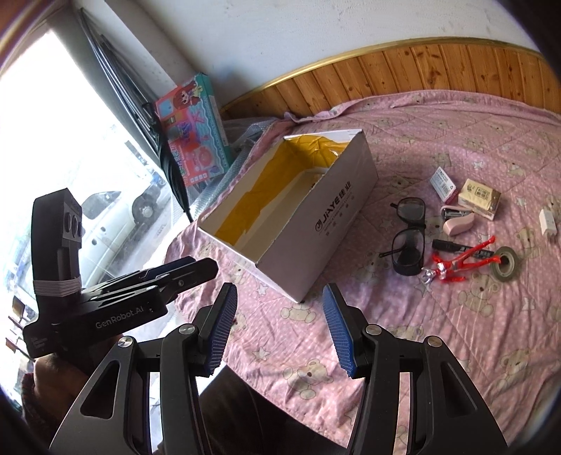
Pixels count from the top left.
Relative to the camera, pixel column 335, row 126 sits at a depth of 65.4 cm.
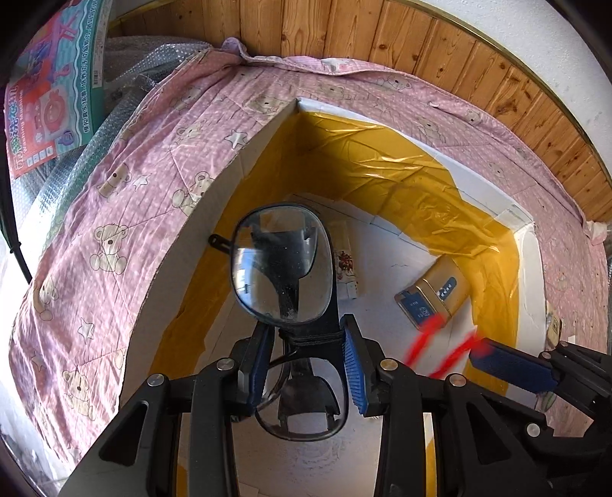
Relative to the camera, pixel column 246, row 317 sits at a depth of 19.6 cm.
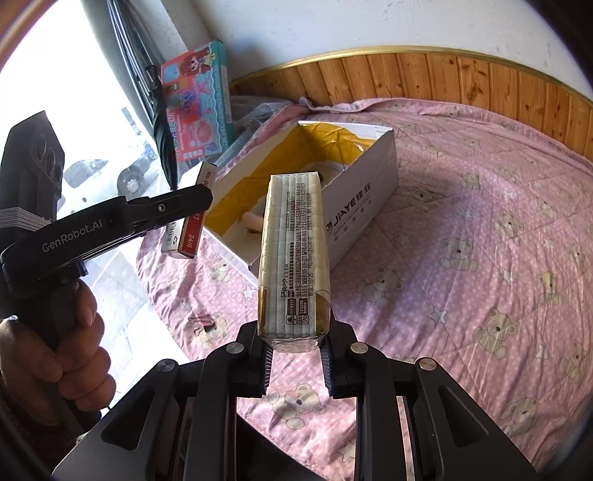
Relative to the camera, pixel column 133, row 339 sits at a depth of 161.4 cm.
